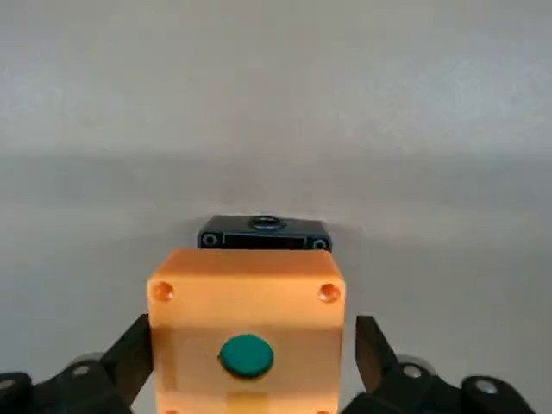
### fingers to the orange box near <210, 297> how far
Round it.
4 cm

